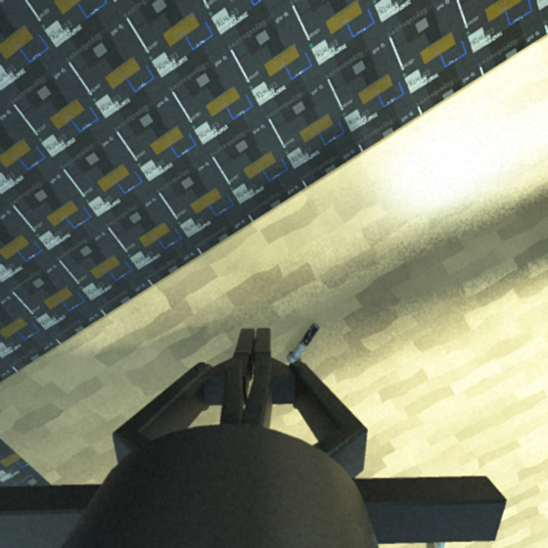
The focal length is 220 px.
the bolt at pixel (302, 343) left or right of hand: right
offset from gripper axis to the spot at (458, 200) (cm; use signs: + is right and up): (16.1, 9.0)
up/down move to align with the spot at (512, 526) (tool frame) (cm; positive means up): -27.2
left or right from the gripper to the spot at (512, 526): right
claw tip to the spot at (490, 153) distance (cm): 22.8
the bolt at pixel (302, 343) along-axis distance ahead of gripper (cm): 4.7
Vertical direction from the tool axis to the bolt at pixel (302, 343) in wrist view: down
